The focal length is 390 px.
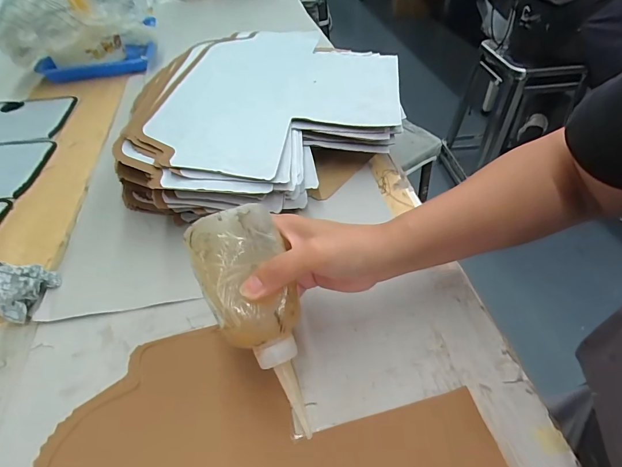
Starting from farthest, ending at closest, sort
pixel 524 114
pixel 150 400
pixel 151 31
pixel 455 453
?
pixel 524 114 > pixel 151 31 > pixel 150 400 > pixel 455 453

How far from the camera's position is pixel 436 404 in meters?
0.289

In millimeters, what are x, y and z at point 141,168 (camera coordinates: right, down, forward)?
(-181, -70, 415)

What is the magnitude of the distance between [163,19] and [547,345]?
5.144ft

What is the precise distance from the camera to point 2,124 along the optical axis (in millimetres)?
624

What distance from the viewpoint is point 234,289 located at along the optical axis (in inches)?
10.50

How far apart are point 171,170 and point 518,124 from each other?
1448 millimetres

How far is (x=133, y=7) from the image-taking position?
70.4 centimetres

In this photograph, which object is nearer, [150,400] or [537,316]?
[150,400]

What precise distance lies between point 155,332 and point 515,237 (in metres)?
0.330

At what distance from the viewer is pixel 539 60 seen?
3.732 ft

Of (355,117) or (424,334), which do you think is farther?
(355,117)

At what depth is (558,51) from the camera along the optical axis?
1.122 metres

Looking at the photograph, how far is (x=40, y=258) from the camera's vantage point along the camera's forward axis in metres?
0.424

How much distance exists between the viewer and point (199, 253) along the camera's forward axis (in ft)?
0.878

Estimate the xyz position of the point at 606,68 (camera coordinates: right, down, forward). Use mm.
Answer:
(882, -492, 1156)

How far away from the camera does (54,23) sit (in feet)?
2.077

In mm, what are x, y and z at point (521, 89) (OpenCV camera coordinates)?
(641, -438, 1181)

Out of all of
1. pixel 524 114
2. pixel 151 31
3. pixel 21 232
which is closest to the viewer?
pixel 21 232

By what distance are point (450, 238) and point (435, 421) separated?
0.138 m

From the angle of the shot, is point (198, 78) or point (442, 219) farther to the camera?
point (198, 78)

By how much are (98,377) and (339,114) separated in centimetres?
36.4

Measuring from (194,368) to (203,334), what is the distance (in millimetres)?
29
